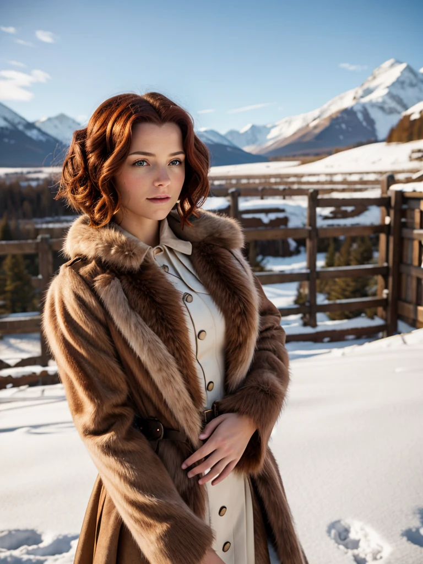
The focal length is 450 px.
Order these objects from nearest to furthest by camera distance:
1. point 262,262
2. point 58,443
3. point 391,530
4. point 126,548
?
point 126,548 < point 391,530 < point 58,443 < point 262,262

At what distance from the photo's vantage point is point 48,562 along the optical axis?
1.49 metres

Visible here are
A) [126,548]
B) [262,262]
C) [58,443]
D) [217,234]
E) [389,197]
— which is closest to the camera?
[126,548]

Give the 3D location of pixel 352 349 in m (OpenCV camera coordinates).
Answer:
(1.26, 0.61, 4.05)

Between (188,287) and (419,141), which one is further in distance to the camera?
(419,141)

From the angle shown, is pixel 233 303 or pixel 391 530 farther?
pixel 391 530

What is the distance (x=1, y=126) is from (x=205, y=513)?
43.2 feet

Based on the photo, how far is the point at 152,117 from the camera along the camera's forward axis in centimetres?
104

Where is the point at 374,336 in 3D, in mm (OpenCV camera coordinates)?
(2073, 698, 5750)

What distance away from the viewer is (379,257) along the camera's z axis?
566 centimetres

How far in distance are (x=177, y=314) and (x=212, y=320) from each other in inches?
4.6

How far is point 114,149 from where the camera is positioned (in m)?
1.02

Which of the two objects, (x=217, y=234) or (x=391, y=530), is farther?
(x=391, y=530)

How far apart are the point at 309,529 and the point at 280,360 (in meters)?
0.79

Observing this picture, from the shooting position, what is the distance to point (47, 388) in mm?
3719

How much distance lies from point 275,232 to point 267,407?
13.3 ft

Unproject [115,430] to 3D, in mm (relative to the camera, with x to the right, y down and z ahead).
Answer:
(-192, 298, 904)

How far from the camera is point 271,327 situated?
1.32m

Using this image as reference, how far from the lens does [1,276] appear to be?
747cm

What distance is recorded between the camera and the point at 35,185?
9.09 meters

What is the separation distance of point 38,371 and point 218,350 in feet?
12.1

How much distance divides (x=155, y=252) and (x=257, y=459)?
0.57 meters

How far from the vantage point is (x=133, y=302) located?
1012mm
